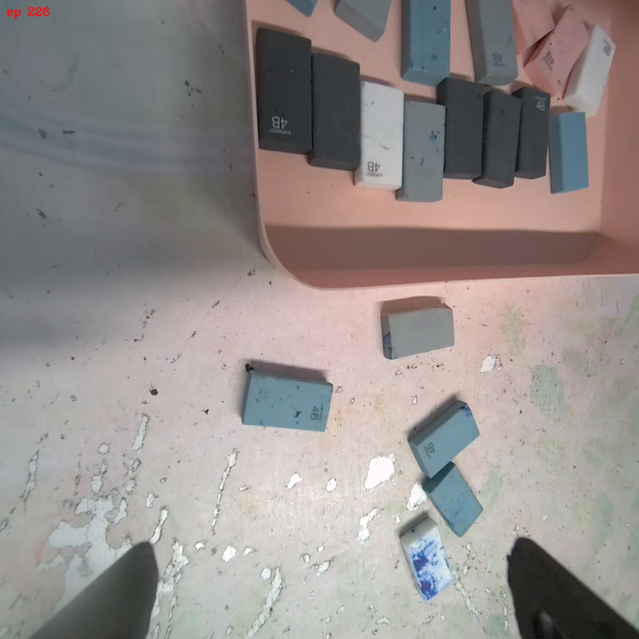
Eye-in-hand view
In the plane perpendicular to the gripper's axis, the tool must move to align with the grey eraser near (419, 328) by 51 mm right and 1 mm up.
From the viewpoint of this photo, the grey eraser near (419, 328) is 208 mm away.
